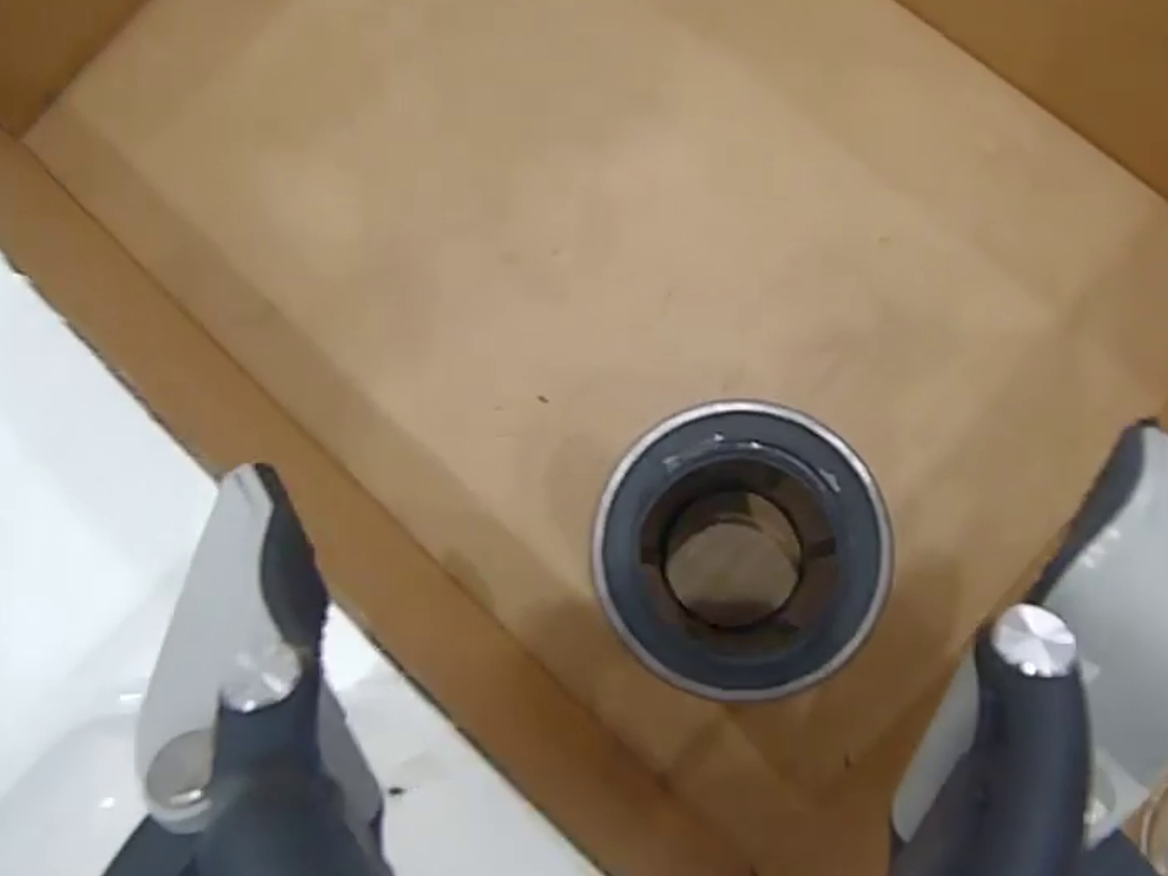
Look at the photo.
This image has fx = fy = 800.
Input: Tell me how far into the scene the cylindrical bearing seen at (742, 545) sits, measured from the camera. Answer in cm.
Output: I'd estimate 20.1 cm.
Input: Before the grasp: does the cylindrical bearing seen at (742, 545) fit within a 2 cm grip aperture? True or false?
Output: False
